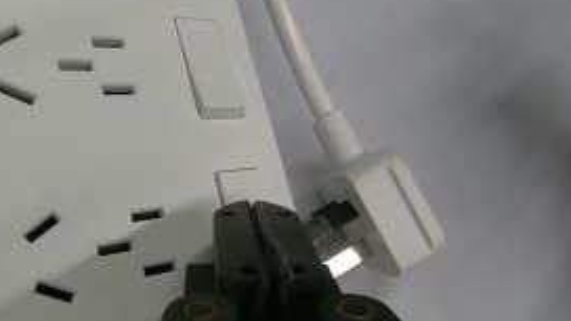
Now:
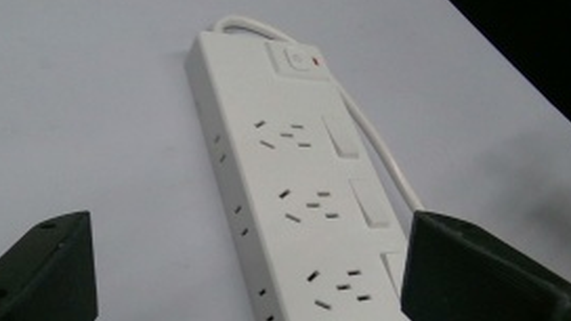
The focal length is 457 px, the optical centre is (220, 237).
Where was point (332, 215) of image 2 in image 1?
[119, 88]
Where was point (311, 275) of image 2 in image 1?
[39, 227]
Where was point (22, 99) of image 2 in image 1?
out of view
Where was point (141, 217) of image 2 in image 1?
out of view
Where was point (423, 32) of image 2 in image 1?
out of view
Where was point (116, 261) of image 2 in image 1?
out of view
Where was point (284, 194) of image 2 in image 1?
[6, 37]
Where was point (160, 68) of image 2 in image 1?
out of view
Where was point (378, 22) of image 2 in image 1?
out of view
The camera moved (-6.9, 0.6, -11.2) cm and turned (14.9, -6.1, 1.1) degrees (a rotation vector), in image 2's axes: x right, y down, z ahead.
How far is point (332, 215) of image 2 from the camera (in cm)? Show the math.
Match in image 1: (119, 88)
Lens distortion: small
Without the rotation = (119, 88) rotated by (-14.9, 6.1, -1.1) degrees = (171, 215)
Shift in x = 171 − 332 = -161 px
Pixels from centre = 171 − 220 = -49 px
Depth = (focal length × move right − pixels from centre × move ahead) ÷ shift = (457 × (-6.9) − (-49) × (-11.2)) ÷ (-161) = (-3153.3 − 548.8) ÷ (-161) = -3702.1 ÷ (-161) = 23.0 cm
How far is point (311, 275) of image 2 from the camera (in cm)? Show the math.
Match in image 1: (39, 227)
Lens distortion: small
Without the rotation = (39, 227) rotated by (-14.9, 6.1, -1.1) degrees = (90, 349)
Shift in x = 90 − 311 = -221 px
Pixels from centre = 90 − 220 = -130 px
Depth = (focal length × move right − pixels from centre × move ahead) ÷ shift = (457 × (-6.9) − (-130) × (-11.2)) ÷ (-221) = (-3153.3 − 1456) ÷ (-221) = -4609.3 ÷ (-221) = 20.9 cm
